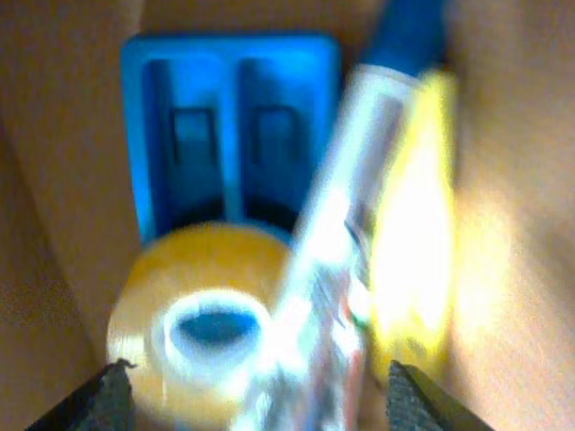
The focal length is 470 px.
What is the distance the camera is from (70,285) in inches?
6.34

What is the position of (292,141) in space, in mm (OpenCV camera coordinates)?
(1, -21, 133)

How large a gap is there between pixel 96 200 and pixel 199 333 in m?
0.055

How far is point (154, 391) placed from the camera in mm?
127

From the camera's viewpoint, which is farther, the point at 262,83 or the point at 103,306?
the point at 103,306

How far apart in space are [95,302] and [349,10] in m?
0.127

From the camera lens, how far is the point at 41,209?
0.148 metres

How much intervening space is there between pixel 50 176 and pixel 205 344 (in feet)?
0.234

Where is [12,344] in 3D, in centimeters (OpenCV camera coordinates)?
(-7.9, 3.7, 13.1)

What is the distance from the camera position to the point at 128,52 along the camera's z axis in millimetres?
113

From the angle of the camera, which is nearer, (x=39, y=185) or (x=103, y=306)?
(x=39, y=185)

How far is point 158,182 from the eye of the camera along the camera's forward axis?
0.128 metres

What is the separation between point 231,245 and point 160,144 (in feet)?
0.114

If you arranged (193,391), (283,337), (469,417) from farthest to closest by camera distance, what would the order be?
(193,391)
(283,337)
(469,417)

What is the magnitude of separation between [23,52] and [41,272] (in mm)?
69

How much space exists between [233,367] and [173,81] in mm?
80

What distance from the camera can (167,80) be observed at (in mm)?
122

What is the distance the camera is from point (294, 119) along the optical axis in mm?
130

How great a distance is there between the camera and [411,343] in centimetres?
15.7

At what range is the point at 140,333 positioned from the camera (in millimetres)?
118

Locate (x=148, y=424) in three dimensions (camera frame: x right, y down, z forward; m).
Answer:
(-0.057, 0.086, 0.190)

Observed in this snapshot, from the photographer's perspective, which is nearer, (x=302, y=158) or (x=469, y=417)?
(x=469, y=417)

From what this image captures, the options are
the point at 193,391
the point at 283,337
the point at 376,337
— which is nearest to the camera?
the point at 283,337
